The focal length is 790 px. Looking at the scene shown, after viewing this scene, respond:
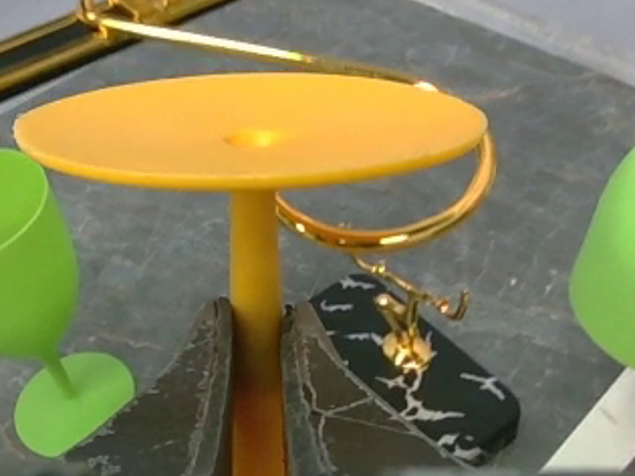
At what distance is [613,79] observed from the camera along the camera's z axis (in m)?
0.64

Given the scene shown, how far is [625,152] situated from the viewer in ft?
1.90

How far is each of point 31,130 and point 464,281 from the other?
1.359 feet

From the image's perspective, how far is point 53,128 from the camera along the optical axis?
121mm

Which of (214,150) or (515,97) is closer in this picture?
(214,150)

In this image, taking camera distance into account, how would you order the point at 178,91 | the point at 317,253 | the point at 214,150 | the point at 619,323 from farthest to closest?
the point at 317,253, the point at 619,323, the point at 178,91, the point at 214,150

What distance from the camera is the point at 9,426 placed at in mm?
465

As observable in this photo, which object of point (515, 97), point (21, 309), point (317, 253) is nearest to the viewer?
point (21, 309)

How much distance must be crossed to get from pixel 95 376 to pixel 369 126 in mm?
399

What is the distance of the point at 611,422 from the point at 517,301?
10.6 cm

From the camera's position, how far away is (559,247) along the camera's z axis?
520 mm

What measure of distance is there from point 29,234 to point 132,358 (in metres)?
0.17

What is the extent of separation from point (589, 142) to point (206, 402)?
545 mm

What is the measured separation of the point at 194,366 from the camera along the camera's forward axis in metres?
0.11

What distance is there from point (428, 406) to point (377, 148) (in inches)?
13.07

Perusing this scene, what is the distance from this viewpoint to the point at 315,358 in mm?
113

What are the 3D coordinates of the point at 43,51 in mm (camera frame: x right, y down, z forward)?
(-78, -53, 219)

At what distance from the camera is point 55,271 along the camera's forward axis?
36.6cm

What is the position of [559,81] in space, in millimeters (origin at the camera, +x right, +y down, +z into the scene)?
(194, -126, 646)

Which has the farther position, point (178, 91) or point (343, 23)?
point (343, 23)

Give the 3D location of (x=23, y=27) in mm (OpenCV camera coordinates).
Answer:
(-296, -212, 771)

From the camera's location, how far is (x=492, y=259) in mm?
519

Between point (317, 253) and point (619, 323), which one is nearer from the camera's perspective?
point (619, 323)
